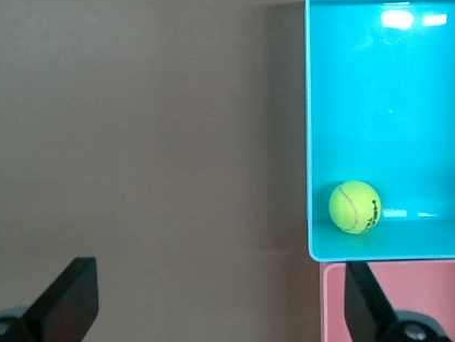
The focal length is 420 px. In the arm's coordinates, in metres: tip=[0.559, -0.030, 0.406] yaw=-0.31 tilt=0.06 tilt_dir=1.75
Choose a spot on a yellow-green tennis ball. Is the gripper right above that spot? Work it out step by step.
Yellow-green tennis ball: pixel (355, 201)
Where the gripper would land: (250, 142)
Error right in the image ≈ 0.128 m
Error up in the image ≈ -0.067 m
Image right, in the arm's axes = (cos(yaw), sin(yaw)) = (cos(-0.31), sin(-0.31)) = (0.952, -0.305)
Image up, in the arm's axes = (-sin(yaw), cos(yaw)) = (0.305, 0.952)
Move = error right × image right + error up × image up = 0.128 × (0.952, -0.305) + (-0.067) × (0.305, 0.952) = (0.101, -0.103) m
Target = tip + move = (0.559, -0.030) + (0.101, -0.103) = (0.660, -0.133) m
Distance to move = √(0.101² + (-0.103)²) = 0.144 m
Lined up (within 0.02 m)? 0.144 ≥ 0.02, so no
